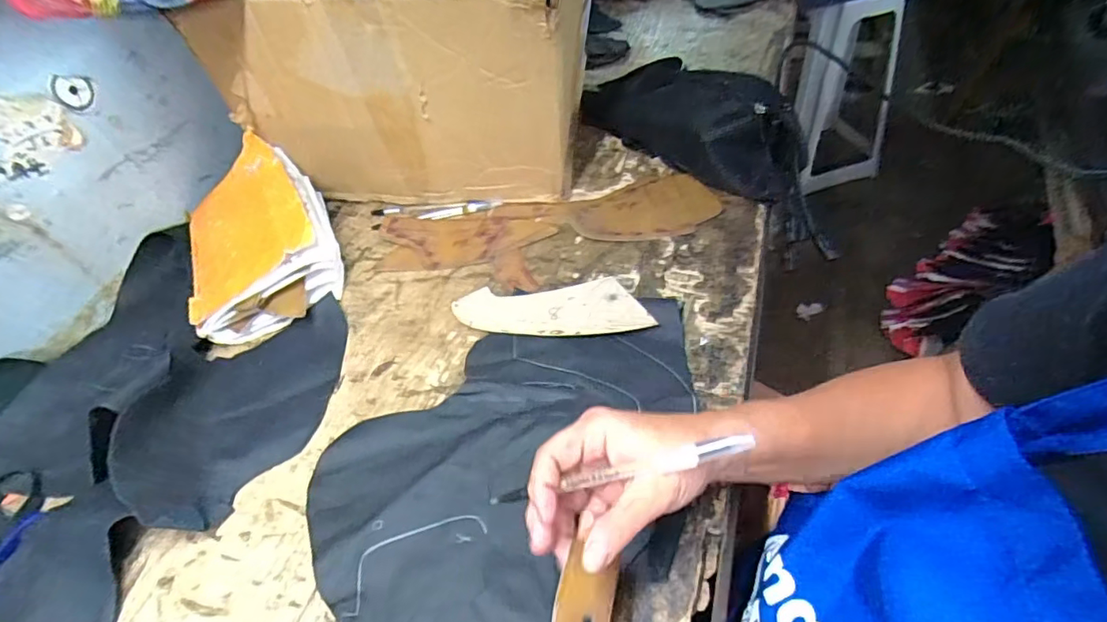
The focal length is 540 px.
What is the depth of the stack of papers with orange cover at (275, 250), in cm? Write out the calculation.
Opposite edges: (249, 130), (249, 345)
Real size ≈ 22.5 cm
Size in pixels = 345 − 130 = 215 px
Distance from the camera = focal length × real size / size in pixels = 540 × 22.5 / 215 = 56.5 cm
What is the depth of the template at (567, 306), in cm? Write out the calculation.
Opposite edges: (456, 318), (640, 302)
Real size ≈ 17.2 cm
Size in pixels = √((640 − 456)² + (318 − 302)²) = 185 px
Distance from the camera = focal length × real size / size in pixels = 540 × 17.2 / 185 = 50.2 cm
